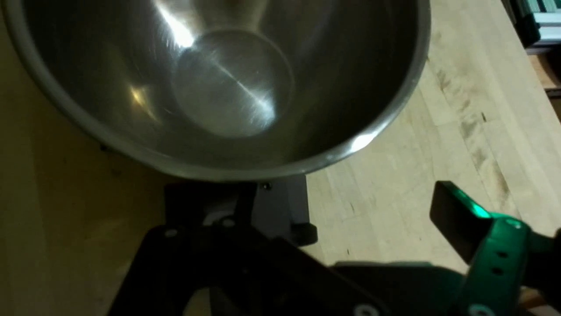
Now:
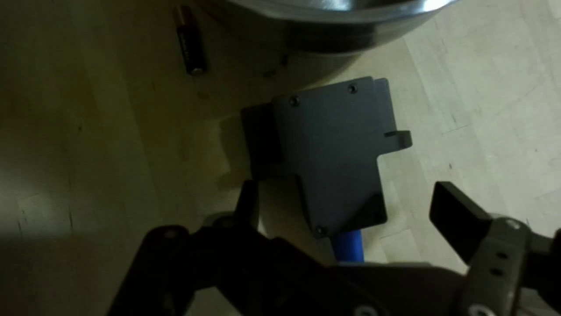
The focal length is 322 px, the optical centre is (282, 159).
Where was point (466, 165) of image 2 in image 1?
[361, 251]
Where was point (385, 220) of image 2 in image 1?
hidden
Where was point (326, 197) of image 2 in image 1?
hidden
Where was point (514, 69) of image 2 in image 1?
[403, 166]
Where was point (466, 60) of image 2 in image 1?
[364, 156]
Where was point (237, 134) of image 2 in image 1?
[147, 214]
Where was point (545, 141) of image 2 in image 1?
[428, 230]
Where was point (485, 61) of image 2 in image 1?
[379, 157]
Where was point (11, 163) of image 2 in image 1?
out of view
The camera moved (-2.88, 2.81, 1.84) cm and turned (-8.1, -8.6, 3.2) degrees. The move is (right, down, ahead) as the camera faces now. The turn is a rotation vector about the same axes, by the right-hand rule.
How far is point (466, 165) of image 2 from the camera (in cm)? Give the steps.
Same point in image 1: (361, 251)
Lens distortion: small
With the camera's turn undone = (361, 251) rotated by (8.1, 8.6, -3.2) degrees = (415, 201)
Disparity in x = 415 - 466 = -51 px
Pixels from centre = 415 - 282 = 133 px
Depth = (focal length * move right - pixels from centre * move ahead) / disparity = (322 * (-2.88) - 133 * 1.84) / (-51) = (-927.36 - 244.72) / (-51) = -1172.08 / (-51) = 23.0 cm
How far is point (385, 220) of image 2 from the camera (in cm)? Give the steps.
Same point in image 1: hidden, so can't triangulate
Depth by eye ~ 19.3 cm
